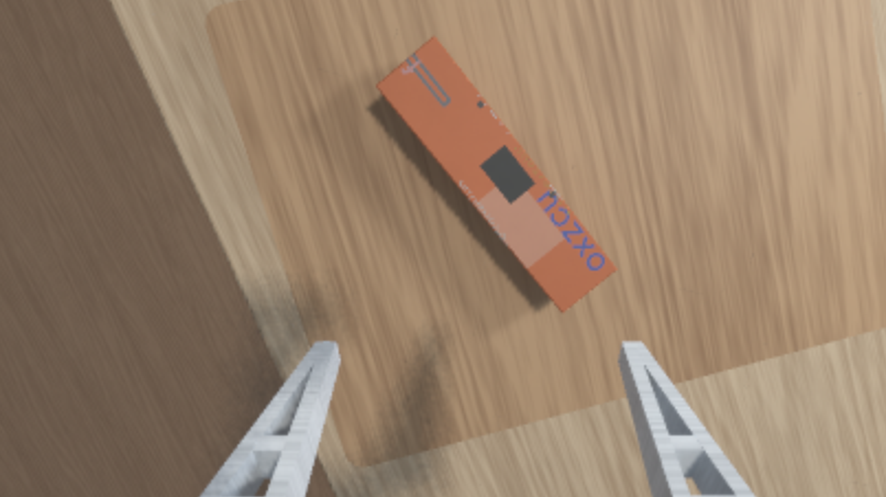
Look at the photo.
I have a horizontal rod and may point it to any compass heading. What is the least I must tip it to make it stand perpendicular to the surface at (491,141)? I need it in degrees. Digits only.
90

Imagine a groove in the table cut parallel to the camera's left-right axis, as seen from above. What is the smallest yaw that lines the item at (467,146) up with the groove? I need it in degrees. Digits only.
50

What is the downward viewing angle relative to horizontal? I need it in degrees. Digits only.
82

